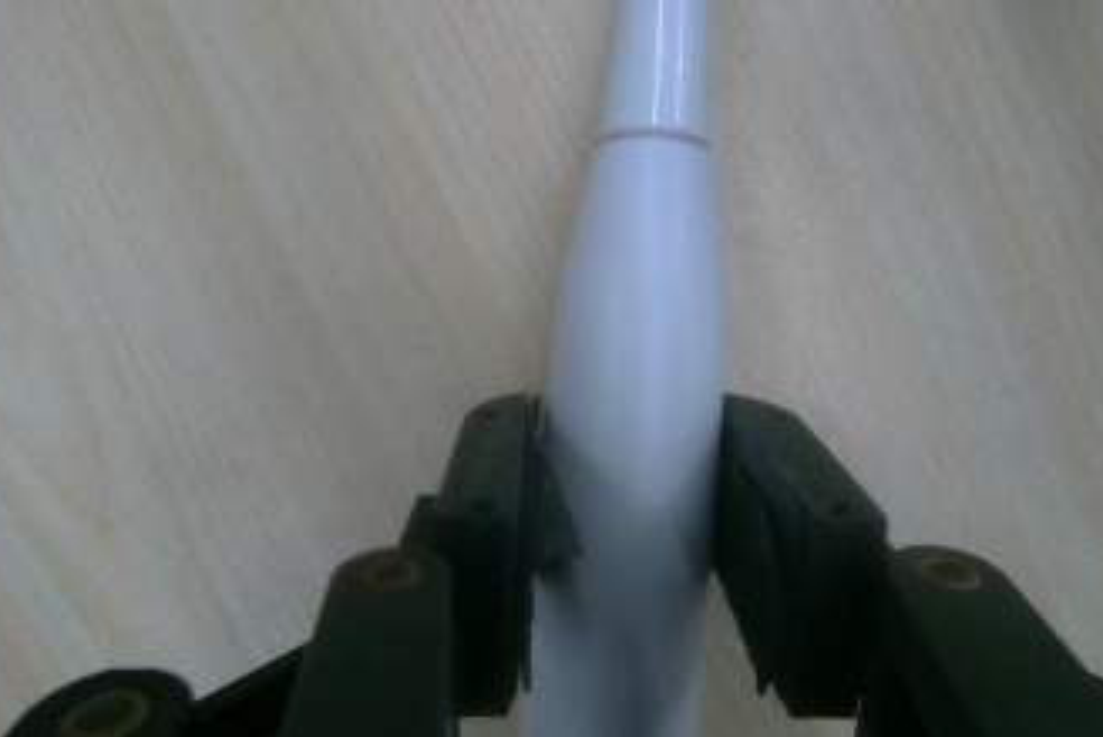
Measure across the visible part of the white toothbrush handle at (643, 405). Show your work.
Physical size ≈ 2.2 cm
Edges: (545, 399), (722, 411)
Size in pixels = √((722 − 545)² + (411 − 399)²) = 177 px
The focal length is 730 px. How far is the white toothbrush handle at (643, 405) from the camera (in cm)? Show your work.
Distance from the camera = focal length × physical size ÷ size in pixels = 730 × 2.2 ÷ 177 = 9.1 cm
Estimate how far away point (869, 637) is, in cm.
6.9
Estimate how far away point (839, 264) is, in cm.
11.4
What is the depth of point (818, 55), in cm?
11.1
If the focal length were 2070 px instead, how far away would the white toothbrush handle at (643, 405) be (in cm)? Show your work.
Distance from the camera = focal length × physical size ÷ size in pixels = 2070 × 2.2 ÷ 177 = 25.7 cm
